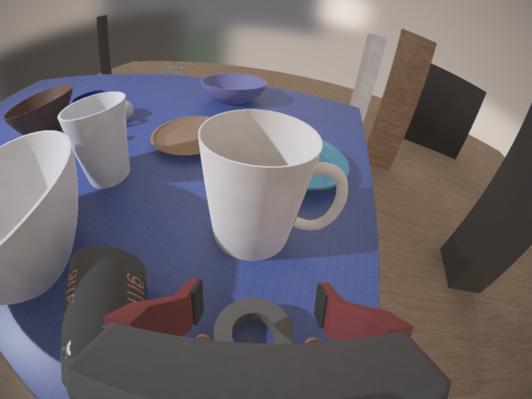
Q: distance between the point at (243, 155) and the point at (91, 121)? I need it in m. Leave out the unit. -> 0.17
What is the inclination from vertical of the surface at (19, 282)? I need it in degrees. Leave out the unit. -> 18
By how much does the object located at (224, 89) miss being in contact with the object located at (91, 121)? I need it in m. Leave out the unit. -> 0.23
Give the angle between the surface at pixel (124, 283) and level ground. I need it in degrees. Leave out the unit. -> 47
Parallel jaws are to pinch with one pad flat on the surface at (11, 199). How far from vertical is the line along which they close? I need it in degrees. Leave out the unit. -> 62
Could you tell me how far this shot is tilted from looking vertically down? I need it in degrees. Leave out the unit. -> 48
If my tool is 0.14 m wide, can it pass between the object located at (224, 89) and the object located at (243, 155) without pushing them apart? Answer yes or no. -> Yes
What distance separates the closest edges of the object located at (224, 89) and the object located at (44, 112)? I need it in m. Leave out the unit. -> 0.29
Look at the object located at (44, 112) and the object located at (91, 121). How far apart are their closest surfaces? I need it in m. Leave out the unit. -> 0.16
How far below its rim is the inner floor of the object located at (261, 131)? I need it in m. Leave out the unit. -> 0.11
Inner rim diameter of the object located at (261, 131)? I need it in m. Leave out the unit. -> 0.09
